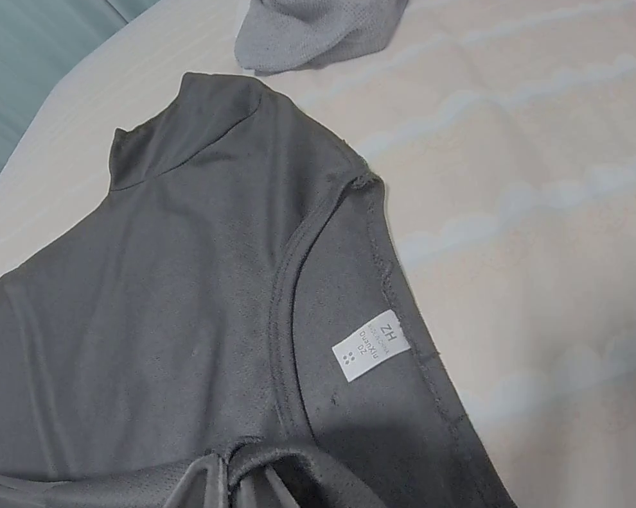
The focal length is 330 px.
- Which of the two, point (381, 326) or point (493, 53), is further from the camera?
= point (493, 53)
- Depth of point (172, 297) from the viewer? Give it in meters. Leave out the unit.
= 0.20
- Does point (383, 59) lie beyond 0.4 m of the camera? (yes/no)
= No
